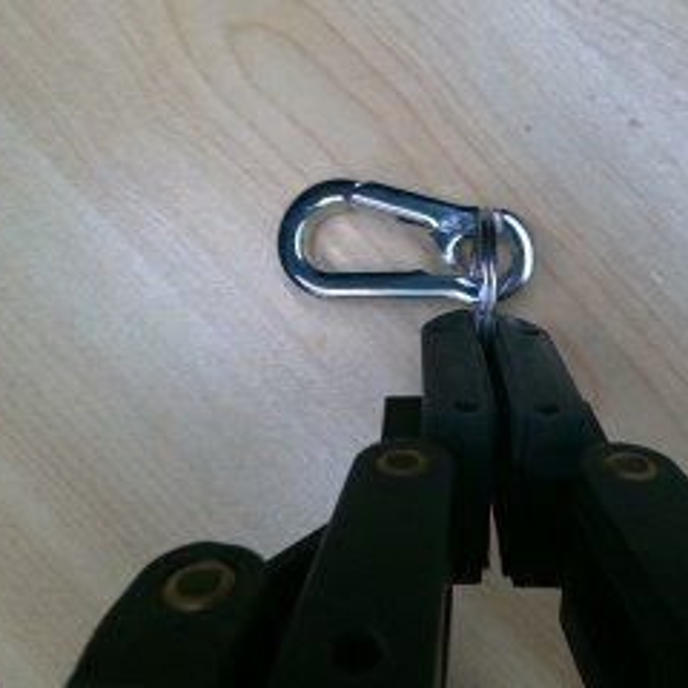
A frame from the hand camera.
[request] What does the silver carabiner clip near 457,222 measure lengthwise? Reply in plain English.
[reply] The maximum extent of the silver carabiner clip near 457,222 is roughly 4.9 centimeters.
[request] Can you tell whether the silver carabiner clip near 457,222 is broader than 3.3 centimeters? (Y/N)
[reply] N.
